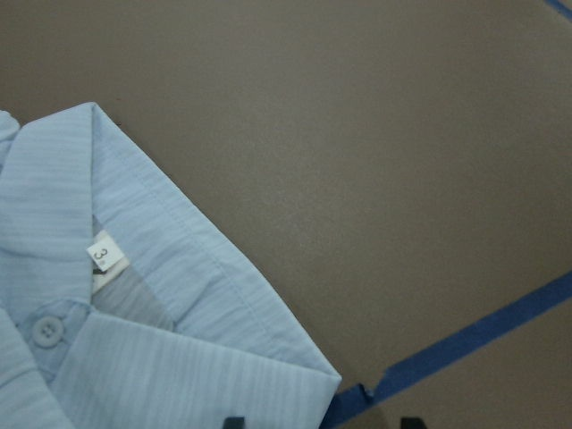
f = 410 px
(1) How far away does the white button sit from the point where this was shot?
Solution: Approx. 0.17 m.
